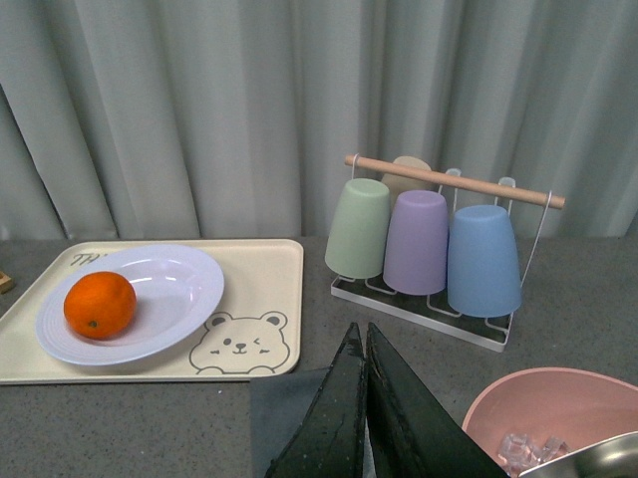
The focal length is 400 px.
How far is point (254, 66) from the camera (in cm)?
52.9
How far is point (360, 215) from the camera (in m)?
0.461
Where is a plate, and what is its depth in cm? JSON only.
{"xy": [175, 279], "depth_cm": 58.0}
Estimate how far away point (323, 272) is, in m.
0.602
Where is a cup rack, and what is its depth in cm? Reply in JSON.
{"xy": [431, 311], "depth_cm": 51.1}
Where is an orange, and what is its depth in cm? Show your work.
Position in the image: (101, 301)
Endpoints: (77, 282), (124, 328)
Span in pixels = √((124 − 77)² + (328 − 282)²) = 66 px
Physical span ≈ 7.6 cm
Depth = focal length × physical span / span in pixels = 400 × 7.6 / 66 = 46.1 cm
